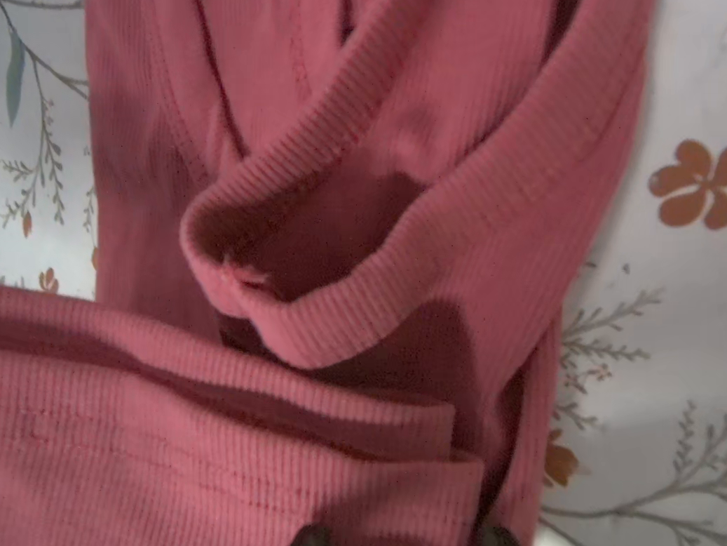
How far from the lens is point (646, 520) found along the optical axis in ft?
0.297

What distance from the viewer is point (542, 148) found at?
89 mm

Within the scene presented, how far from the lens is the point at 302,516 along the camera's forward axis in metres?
0.092

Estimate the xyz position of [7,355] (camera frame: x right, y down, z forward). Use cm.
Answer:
(-7.6, 1.7, 10.8)

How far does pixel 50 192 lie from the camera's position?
0.214 meters

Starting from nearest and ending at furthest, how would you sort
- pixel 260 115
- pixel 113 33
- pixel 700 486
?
1. pixel 700 486
2. pixel 260 115
3. pixel 113 33

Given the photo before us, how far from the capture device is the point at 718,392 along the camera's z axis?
8.4 cm

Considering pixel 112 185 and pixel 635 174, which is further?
pixel 112 185

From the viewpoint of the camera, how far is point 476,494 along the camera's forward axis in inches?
3.60

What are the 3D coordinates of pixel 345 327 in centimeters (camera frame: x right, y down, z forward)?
(-0.3, 1.0, 8.9)

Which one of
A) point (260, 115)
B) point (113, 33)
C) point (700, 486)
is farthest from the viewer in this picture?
point (113, 33)

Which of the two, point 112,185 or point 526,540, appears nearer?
point 526,540

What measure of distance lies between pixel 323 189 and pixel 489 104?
0.137ft

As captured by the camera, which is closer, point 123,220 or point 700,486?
point 700,486

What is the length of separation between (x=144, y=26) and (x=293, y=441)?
12.8cm

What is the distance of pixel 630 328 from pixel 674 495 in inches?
1.26

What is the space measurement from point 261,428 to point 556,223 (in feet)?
0.234

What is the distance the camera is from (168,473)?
10.4 centimetres

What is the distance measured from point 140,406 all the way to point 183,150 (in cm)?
7.5

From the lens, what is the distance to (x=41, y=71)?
0.219 m

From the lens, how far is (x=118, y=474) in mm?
108

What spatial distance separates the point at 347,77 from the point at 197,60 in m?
0.066

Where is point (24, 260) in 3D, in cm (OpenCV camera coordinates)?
(-15.1, -0.5, 22.6)
